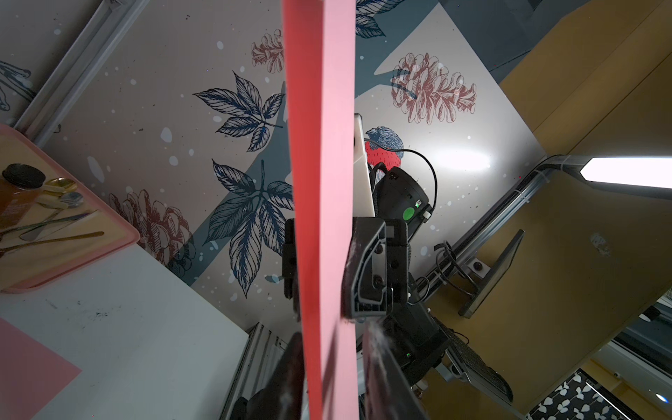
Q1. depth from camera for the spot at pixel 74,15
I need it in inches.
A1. 20.3 in.

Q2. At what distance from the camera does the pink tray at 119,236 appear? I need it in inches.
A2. 22.0 in.

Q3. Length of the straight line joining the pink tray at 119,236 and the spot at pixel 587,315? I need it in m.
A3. 1.470 m.

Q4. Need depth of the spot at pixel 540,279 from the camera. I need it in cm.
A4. 81.0 cm.

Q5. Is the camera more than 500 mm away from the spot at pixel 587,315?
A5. Yes.

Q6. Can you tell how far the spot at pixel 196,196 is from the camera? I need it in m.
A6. 0.638 m.

